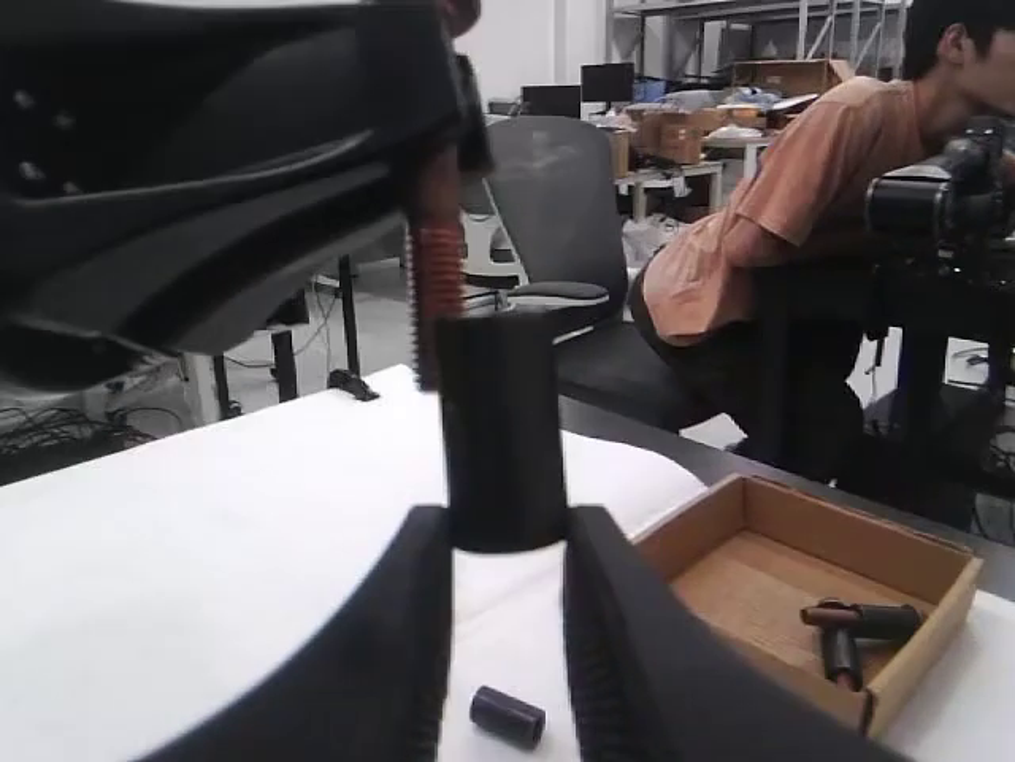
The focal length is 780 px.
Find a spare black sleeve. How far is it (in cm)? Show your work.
Location: (508, 716)
Edge pixels: (471, 704), (541, 733)
Size in pixels = sqrt((541 - 471)^2 + (733 - 704)^2) = 76 px
True size: about 3.7 cm
Distance from the camera = focal length * true size / size in pixels = 780 * 3.7 / 76 = 38.0 cm
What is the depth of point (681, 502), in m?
0.59
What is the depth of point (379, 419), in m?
0.76
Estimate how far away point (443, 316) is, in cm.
12.0
